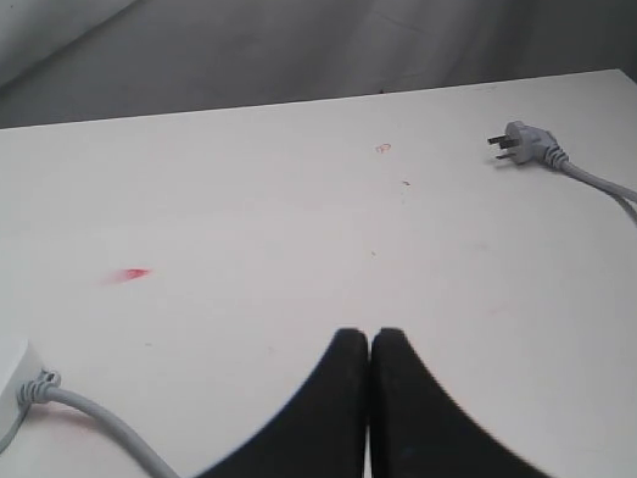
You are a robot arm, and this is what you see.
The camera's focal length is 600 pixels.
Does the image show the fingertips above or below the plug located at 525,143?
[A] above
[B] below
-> B
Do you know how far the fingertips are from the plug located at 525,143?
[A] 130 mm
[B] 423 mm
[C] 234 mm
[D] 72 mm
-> B
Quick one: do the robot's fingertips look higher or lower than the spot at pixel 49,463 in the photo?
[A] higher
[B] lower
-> A
